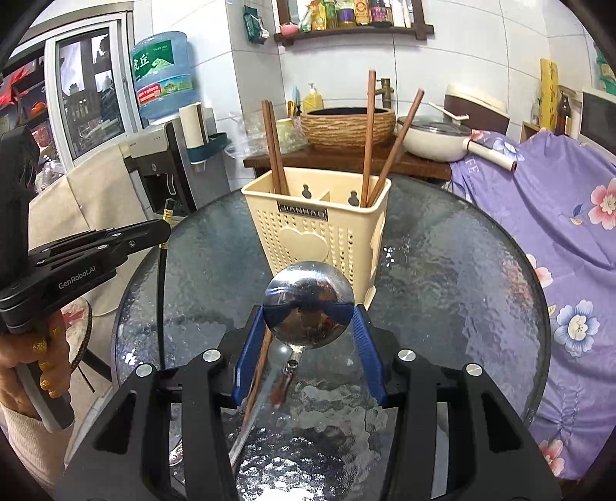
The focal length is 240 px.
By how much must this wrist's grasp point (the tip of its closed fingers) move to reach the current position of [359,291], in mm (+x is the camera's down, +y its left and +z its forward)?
(10, -56, 124)

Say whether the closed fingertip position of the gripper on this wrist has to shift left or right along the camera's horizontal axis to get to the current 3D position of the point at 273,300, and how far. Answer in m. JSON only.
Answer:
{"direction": "left", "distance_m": 0.018}

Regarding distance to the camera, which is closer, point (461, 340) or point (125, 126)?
point (461, 340)

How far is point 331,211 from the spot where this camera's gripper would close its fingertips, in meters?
0.099

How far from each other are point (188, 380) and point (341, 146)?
86.1 centimetres

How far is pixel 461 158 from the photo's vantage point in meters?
0.647

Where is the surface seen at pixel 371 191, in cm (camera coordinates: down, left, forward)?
(-6.0, -6.7, 23.8)

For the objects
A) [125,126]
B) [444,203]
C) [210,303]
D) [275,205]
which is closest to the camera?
[275,205]

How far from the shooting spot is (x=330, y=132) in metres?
0.766

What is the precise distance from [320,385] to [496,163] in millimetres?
769

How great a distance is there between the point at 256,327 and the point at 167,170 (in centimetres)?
95.5

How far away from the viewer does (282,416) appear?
0.196 meters

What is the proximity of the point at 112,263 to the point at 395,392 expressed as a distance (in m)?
0.148

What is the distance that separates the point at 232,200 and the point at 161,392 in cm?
58.8

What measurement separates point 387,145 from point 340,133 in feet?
0.770

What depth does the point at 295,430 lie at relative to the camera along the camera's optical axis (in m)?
0.183

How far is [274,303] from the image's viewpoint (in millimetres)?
118

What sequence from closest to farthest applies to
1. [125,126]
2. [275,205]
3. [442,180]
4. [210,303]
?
[275,205]
[210,303]
[442,180]
[125,126]

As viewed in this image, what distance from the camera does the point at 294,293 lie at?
0.117m

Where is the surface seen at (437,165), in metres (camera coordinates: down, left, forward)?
(-0.278, -0.438, 0.677)

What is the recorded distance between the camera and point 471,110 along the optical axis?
637 mm

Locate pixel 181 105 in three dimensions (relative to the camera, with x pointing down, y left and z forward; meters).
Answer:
(-0.598, 0.526, 0.758)

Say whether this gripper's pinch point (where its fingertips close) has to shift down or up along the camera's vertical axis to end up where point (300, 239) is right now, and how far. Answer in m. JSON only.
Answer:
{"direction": "up", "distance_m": 0.045}

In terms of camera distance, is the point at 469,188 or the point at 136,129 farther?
the point at 136,129

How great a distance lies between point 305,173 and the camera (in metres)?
0.272

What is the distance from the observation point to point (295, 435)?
17.9cm
